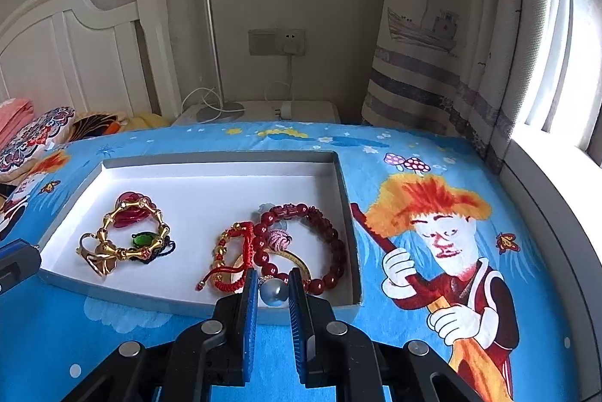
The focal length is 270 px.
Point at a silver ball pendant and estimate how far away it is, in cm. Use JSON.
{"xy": [273, 289], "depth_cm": 11.7}
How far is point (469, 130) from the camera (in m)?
0.344
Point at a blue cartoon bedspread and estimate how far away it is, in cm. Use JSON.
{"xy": [421, 191], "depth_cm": 26.5}
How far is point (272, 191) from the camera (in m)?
0.270
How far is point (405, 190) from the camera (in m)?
0.264
